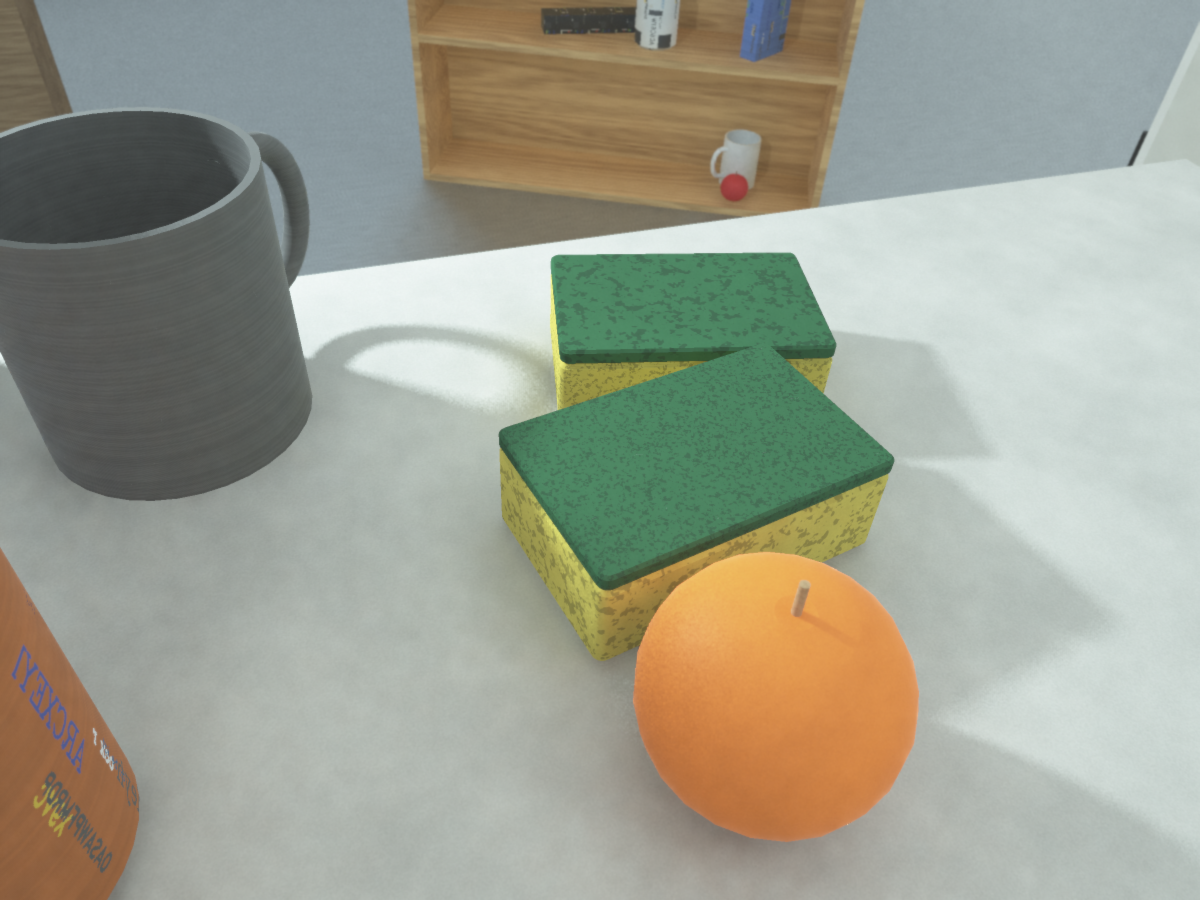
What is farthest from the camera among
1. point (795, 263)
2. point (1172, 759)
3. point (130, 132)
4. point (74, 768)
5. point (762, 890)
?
point (795, 263)

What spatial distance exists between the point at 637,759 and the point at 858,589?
0.08 m

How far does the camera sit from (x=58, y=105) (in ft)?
4.28

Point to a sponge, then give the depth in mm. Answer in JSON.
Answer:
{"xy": [677, 317], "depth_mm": 343}

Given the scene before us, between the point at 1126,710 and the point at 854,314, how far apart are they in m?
0.20

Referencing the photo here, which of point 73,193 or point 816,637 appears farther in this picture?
point 73,193

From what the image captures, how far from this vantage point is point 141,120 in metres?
0.31

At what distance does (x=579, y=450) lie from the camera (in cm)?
28.2

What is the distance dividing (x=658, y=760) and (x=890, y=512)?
0.15 metres

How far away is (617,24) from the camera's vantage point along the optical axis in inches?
75.47

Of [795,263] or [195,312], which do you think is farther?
[795,263]

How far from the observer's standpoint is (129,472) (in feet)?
0.99

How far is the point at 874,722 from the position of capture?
0.20 metres

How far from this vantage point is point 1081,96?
2626mm

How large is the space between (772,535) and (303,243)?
0.22m

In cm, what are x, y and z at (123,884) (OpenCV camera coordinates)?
(-11.4, 10.4, 22.2)

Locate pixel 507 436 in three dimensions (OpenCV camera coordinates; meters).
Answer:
(-0.028, -0.004, 0.285)

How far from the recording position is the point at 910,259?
449 mm
